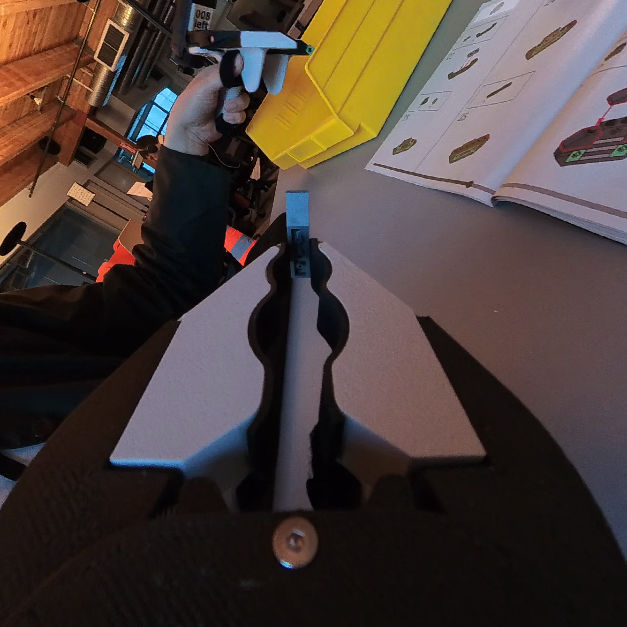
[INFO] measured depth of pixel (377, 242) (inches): 11
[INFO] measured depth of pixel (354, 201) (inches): 14
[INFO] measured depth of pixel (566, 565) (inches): 2
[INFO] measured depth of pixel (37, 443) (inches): 12
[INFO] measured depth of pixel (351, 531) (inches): 2
